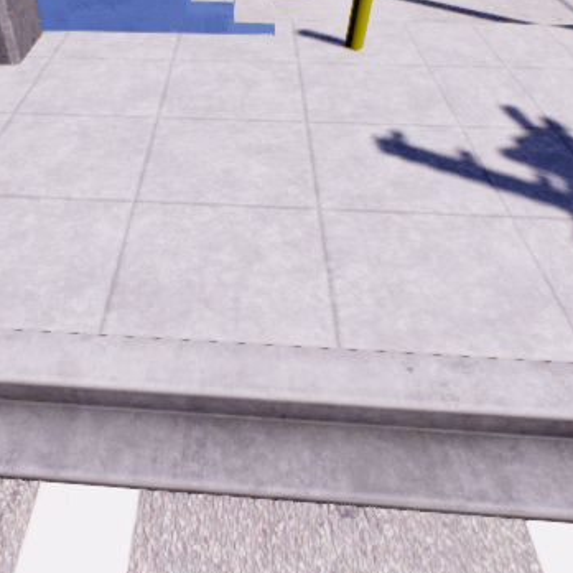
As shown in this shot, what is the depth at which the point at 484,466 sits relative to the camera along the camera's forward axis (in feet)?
9.87

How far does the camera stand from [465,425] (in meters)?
3.08

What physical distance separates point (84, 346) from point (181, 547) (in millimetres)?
1126

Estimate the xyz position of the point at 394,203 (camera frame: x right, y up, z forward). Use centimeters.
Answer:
(77, 64, 409)

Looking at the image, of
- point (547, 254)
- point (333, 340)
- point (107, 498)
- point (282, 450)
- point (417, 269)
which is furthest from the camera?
point (547, 254)

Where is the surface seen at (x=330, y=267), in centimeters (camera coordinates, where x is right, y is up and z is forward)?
(26, 14, 356)

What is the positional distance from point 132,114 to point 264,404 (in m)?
3.11

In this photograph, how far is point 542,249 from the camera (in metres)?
3.91

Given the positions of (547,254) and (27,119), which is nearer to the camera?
(547,254)

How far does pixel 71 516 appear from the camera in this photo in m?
2.59

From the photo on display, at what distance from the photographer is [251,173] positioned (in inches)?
164

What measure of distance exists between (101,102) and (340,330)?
3.27 metres

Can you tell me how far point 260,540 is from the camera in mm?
2664

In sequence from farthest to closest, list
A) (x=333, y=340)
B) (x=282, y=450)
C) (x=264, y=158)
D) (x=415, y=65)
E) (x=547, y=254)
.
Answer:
(x=415, y=65) > (x=264, y=158) > (x=547, y=254) > (x=333, y=340) > (x=282, y=450)

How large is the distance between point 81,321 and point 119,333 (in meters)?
0.25

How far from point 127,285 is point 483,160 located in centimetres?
311

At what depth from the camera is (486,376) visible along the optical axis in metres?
3.11

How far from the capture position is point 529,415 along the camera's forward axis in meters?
3.01

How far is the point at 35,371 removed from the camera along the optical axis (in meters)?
2.74

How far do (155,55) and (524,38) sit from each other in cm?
431

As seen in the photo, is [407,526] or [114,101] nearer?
[407,526]

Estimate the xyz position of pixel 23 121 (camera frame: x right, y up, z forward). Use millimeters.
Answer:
(-2429, 1529, 4406)
